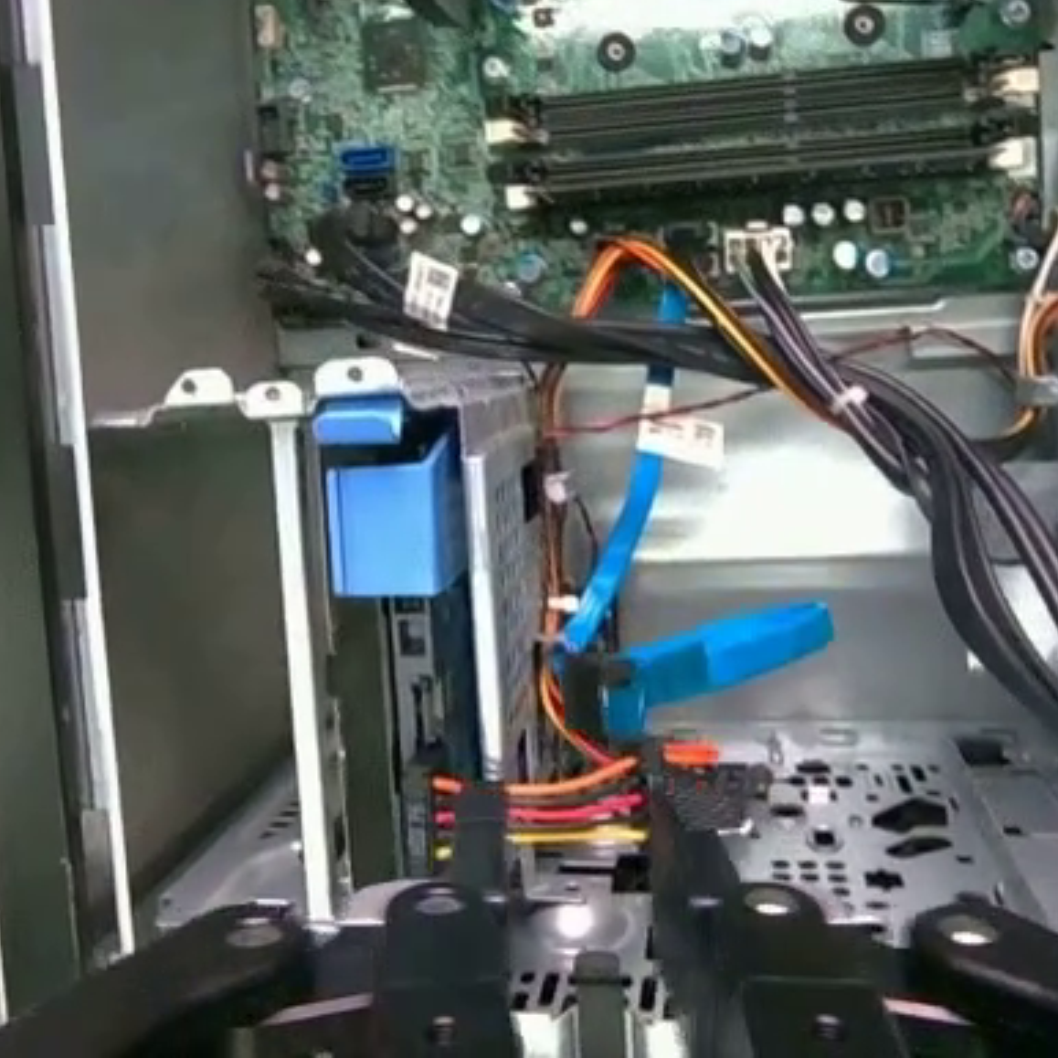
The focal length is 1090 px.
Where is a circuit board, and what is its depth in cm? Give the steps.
Position in the image: (650, 56)
Opposite edges: (256, 24), (1042, 24)
Apparent size = 1042 − 256 = 786 px
True size ≈ 24.5 cm
Depth = focal length × true size / apparent size = 1090 × 24.5 / 786 = 34.0 cm
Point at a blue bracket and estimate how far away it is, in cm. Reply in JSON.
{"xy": [735, 648], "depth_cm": 24.2}
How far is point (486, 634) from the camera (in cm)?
22.9
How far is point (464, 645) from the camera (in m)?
0.234
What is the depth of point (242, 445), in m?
0.349
